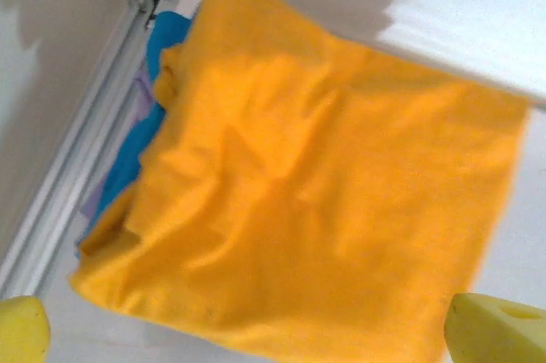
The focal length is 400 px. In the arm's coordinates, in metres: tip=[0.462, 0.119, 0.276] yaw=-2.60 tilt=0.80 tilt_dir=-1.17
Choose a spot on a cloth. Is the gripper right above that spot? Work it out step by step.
Cloth: pixel (307, 216)
Spot straight below the gripper: (213, 313)
Error right in the picture ≈ 0.053 m
Error up in the picture ≈ 0.052 m
Picture right, in the arm's axes = (cos(yaw), sin(yaw)) = (cos(-2.60), sin(-2.60)) = (-0.857, -0.516)
Picture up, in the arm's axes = (-sin(yaw), cos(yaw)) = (0.516, -0.857)
Move = error right × picture right + error up × picture up = 0.053 × (-0.857, -0.516) + 0.052 × (0.516, -0.857) = (-0.019, -0.072) m
New position = tip + move = (0.462, 0.119) + (-0.019, -0.072) = (0.443, 0.047) m
Length of the move = √((-0.019)² + (-0.072)²) = 0.074 m
Lined up (within 0.02 m)? 0.074 ≥ 0.02, so no
